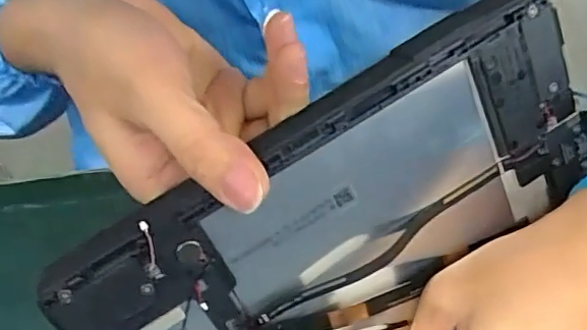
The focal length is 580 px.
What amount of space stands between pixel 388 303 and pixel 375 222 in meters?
0.039

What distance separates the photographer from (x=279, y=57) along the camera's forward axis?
0.810ft

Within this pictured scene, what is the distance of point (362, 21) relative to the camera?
15.40 inches

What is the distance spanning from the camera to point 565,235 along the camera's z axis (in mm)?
226

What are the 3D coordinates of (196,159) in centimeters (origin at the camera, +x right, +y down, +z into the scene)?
(-3.5, -0.1, 22.1)

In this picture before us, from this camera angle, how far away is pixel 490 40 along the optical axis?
247 millimetres

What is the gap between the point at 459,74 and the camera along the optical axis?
0.248 metres

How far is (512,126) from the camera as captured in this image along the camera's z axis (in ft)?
0.857

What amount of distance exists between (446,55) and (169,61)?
112 mm

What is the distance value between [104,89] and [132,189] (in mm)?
42

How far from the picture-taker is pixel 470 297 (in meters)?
0.239

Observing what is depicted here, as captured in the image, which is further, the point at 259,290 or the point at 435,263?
the point at 435,263

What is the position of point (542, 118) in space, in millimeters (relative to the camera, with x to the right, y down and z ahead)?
(115, -20, 264)

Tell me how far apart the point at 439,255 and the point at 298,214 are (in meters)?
0.079

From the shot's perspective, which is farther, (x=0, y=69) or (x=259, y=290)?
(x=0, y=69)

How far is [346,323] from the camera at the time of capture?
26.9 centimetres

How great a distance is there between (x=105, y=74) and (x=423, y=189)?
14.2 cm

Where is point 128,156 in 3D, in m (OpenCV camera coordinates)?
(-0.068, -0.002, 0.247)

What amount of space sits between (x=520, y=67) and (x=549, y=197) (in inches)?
2.73

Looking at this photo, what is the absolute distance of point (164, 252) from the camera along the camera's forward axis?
226mm
